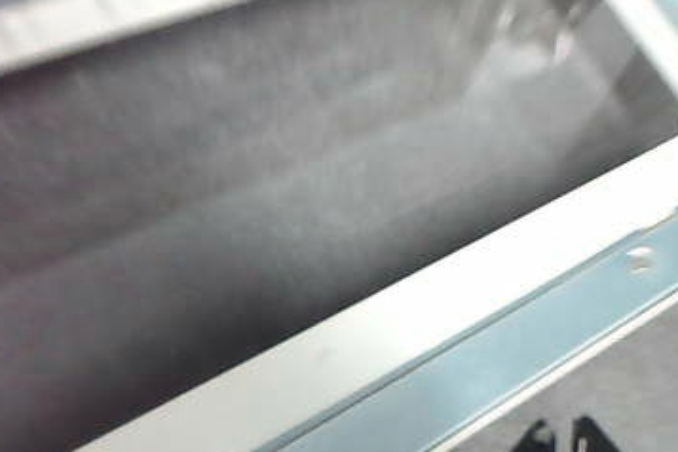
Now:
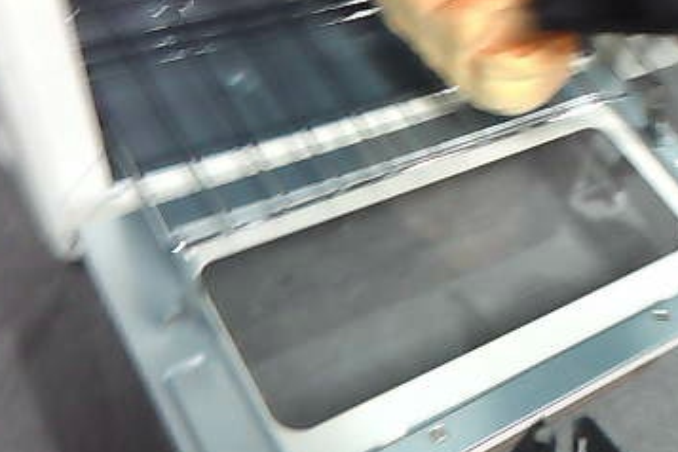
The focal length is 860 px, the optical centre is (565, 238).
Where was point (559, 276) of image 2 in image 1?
[469, 182]
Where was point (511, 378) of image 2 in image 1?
[365, 393]
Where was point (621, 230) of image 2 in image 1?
[573, 103]
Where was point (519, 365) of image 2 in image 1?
[381, 365]
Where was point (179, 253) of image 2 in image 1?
out of view
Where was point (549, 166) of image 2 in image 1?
out of view
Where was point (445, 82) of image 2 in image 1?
out of view
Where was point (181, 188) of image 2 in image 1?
out of view
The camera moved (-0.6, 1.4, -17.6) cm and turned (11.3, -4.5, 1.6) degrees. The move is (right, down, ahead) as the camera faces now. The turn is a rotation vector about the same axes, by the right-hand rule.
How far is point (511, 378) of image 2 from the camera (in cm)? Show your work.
In image 1: (365, 393)
Lens distortion: small
Without the rotation = (365, 393) rotated by (-11.3, 4.5, -1.6) degrees = (433, 578)
Disparity in y = 578 - 378 = 200 px
Pixels from centre = 578 - 238 = 340 px
Depth = (focal length × move down - pixels from centre × move ahead) / disparity = (860 × 1.4 - 340 × (-17.6)) / 200 = (1204 - (-5984)) / 200 = 7188 / 200 = 35.9 cm
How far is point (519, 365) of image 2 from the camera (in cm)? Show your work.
In image 1: (381, 365)
Lens distortion: small
Without the rotation = (381, 365) rotated by (-11.3, 4.5, -1.6) degrees = (449, 547)
Disparity in y = 547 - 365 = 182 px
Pixels from centre = 547 - 238 = 309 px
Depth = (focal length × move down - pixels from centre × move ahead) / disparity = (860 × 1.4 - 309 × (-17.6)) / 182 = (1204 - (-5438.4)) / 182 = 6642.4 / 182 = 36.5 cm
